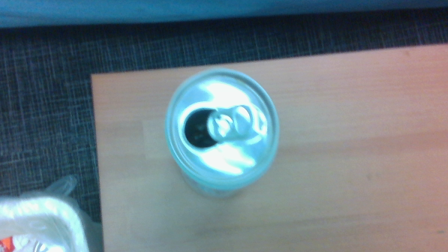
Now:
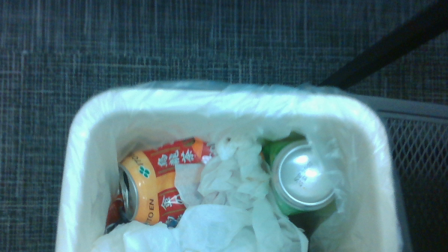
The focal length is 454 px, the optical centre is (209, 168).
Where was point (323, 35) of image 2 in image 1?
hidden
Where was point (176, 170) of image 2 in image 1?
out of view
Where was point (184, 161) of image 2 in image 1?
out of view
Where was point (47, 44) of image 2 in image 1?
out of view
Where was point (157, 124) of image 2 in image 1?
out of view
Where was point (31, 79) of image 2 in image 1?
out of view
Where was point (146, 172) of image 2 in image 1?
out of view
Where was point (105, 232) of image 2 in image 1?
out of view
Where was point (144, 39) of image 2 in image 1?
[16, 138]
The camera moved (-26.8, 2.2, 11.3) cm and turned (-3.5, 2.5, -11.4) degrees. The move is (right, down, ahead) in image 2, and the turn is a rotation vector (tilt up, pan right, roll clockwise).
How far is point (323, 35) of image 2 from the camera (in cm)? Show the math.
Match in image 1: hidden, so can't triangulate
Estimated depth ≈ 72.6 cm
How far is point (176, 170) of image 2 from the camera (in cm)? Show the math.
Match in image 1: out of view, so can't triangulate
Estimated depth ≈ 42.0 cm
